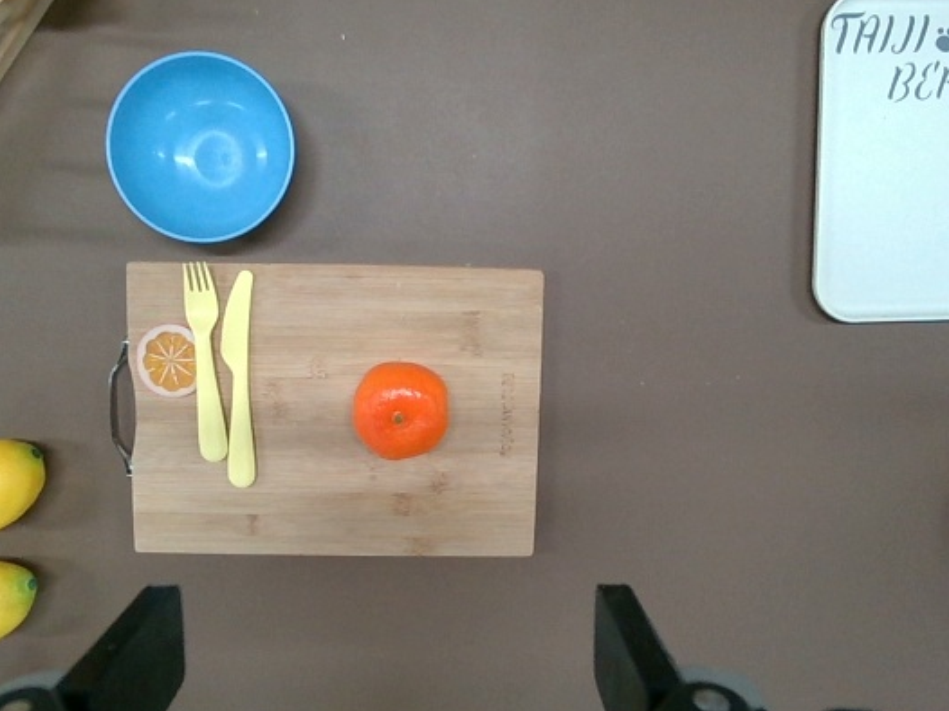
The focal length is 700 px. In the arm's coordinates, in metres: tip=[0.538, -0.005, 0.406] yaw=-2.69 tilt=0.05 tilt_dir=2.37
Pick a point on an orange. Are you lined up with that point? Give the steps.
Orange: pixel (403, 399)
Where the gripper would land: (414, 346)
Offset right in the image ≈ -0.008 m
Offset up in the image ≈ -0.031 m
Image right, in the arm's axes = (cos(yaw), sin(yaw)) = (cos(-2.69), sin(-2.69)) = (-0.900, -0.436)
Image up, in the arm's axes = (-sin(yaw), cos(yaw)) = (0.436, -0.900)
Move = offset right × image right + offset up × image up = -0.008 × (-0.900, -0.436) + (-0.031) × (0.436, -0.900) = (-0.006, 0.031) m
Target = tip + move = (0.538, -0.005) + (-0.006, 0.031) = (0.532, 0.026) m
Distance to move = √((-0.006)² + 0.031²) = 0.032 m
Lined up (within 0.02 m)? 0.032 ≥ 0.02, so no
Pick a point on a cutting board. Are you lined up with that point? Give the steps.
Cutting board: pixel (327, 320)
Where the gripper would land: (414, 346)
Offset right in the image ≈ -0.069 m
Offset up in the image ≈ 0.022 m
Image right, in the arm's axes = (cos(yaw), sin(yaw)) = (cos(-2.69), sin(-2.69)) = (-0.900, -0.436)
Image up, in the arm's axes = (-sin(yaw), cos(yaw)) = (0.436, -0.900)
Move = offset right × image right + offset up × image up = -0.069 × (-0.900, -0.436) + 0.022 × (0.436, -0.900) = (0.072, 0.010) m
Target = tip + move = (0.538, -0.005) + (0.072, 0.010) = (0.610, 0.005) m
Distance to move = √(0.072² + 0.010²) = 0.073 m
Lined up (within 0.02 m)? 0.073 ≥ 0.02, so no
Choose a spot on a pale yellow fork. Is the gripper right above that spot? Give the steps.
Pale yellow fork: pixel (202, 311)
Where the gripper would land: (414, 346)
Offset right in the image ≈ -0.165 m
Offset up in the image ≈ 0.032 m
Image right, in the arm's axes = (cos(yaw), sin(yaw)) = (cos(-2.69), sin(-2.69)) = (-0.900, -0.436)
Image up, in the arm's axes = (-sin(yaw), cos(yaw)) = (0.436, -0.900)
Move = offset right × image right + offset up × image up = -0.165 × (-0.900, -0.436) + 0.032 × (0.436, -0.900) = (0.162, 0.043) m
Target = tip + move = (0.538, -0.005) + (0.162, 0.043) = (0.700, 0.038) m
Distance to move = √(0.162² + 0.043²) = 0.168 m
Lined up (within 0.02 m)? 0.168 ≥ 0.02, so no
